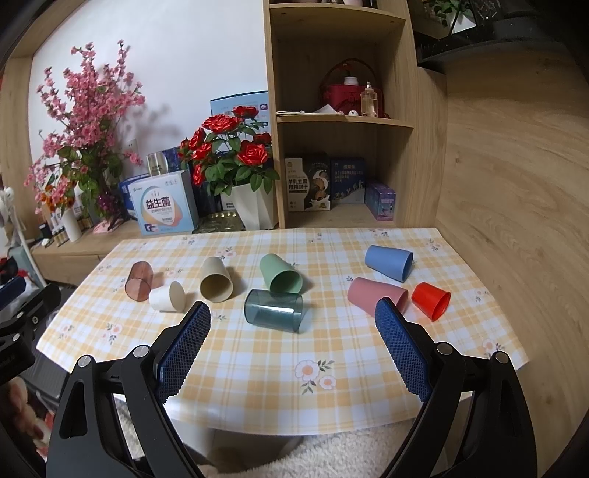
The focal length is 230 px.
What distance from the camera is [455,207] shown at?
1.841 feet

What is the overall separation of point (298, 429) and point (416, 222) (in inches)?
28.23

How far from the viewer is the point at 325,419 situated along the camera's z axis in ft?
0.806

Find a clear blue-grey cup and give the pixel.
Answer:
(273, 311)

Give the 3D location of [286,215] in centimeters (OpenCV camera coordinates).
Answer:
(-1.4, -9.9, 76.9)

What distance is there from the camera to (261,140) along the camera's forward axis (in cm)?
68.1

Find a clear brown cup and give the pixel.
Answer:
(139,281)

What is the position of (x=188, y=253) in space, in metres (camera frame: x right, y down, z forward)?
(-0.313, 0.029, 0.651)

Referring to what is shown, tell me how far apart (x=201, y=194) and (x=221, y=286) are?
1.823 feet

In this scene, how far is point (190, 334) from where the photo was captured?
3.49 inches

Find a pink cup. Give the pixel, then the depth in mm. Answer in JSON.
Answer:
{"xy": [376, 293], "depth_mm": 383}

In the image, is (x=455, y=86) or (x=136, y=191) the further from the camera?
(x=136, y=191)

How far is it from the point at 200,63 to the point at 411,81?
884 mm

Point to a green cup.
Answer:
[281, 274]

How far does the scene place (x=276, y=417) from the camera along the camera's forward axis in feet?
0.832

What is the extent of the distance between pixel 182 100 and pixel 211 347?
1.045 metres

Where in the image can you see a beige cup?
(216, 279)

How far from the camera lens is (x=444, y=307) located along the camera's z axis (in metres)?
0.378

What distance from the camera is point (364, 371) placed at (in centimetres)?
30.9

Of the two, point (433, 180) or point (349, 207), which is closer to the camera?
point (433, 180)

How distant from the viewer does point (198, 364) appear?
332 mm

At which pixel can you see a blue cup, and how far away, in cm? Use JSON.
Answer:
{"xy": [388, 262], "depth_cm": 48.3}

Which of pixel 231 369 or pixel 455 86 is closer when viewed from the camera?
pixel 231 369
